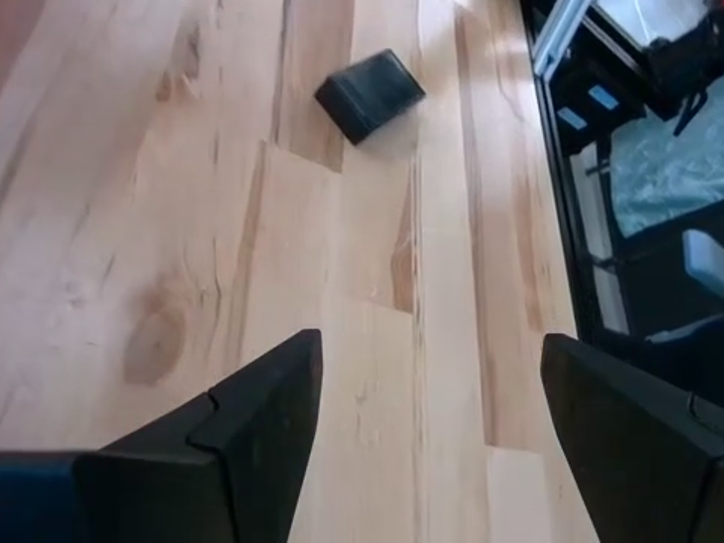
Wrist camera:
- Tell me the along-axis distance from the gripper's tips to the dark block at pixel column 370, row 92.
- 17.5 centimetres more.
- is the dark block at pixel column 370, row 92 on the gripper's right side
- nope
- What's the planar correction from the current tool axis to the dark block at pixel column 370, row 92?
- Shift 2.0 centimetres left and 5.8 centimetres up.
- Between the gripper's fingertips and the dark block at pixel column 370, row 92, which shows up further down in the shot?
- In the shot, the gripper's fingertips appear further down.
